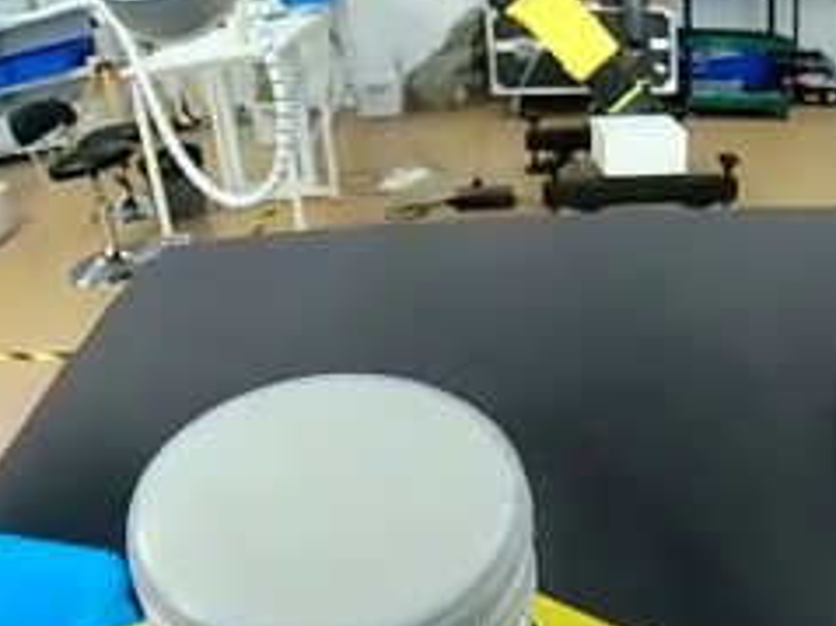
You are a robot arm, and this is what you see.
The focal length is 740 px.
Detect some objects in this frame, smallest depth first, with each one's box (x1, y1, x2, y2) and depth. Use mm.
black office chair: [7, 98, 140, 287]; 2299 mm
white box: [591, 115, 689, 178]; 2317 mm
blue plastic bin: [686, 45, 777, 87]; 3438 mm
white box: [353, 77, 406, 119]; 3832 mm

